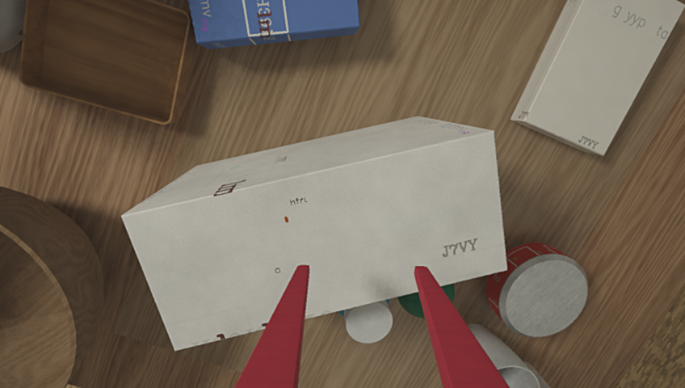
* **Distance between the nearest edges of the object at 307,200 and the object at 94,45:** 38 millimeters
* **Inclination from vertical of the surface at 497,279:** 0 deg
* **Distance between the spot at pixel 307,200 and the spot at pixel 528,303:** 254 millimeters
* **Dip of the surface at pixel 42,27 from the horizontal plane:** 89 deg
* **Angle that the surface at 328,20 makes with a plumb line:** 90 deg
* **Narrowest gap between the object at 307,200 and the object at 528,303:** 88 millimeters
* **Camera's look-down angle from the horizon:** 74 deg
